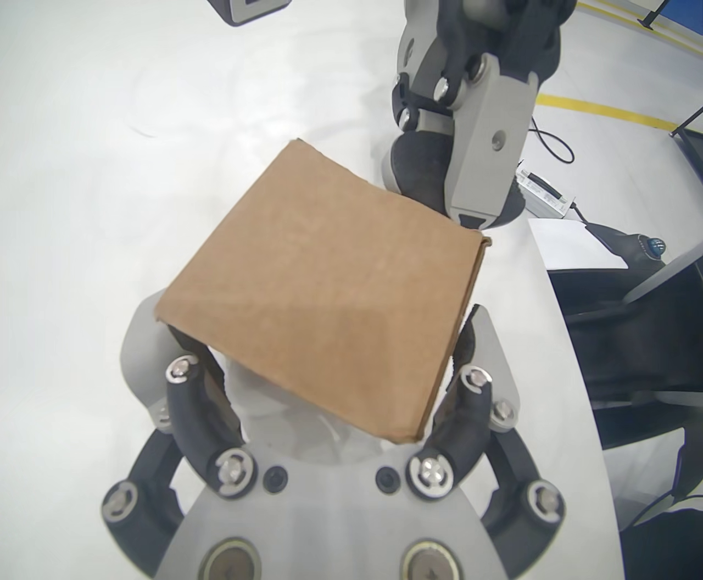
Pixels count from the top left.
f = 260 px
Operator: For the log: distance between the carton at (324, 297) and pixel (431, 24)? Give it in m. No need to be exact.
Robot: Around 0.12 m, point to point.
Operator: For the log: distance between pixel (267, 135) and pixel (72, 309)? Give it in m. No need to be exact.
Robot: Around 0.18 m, point to point.
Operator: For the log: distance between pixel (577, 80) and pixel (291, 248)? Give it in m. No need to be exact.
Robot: Around 2.31 m, point to point.
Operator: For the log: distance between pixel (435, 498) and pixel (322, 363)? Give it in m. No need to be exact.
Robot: Around 0.04 m, point to point.
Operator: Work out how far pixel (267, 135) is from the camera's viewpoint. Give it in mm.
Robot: I'd say 209 mm.
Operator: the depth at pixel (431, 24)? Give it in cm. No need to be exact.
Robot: The depth is 10 cm.
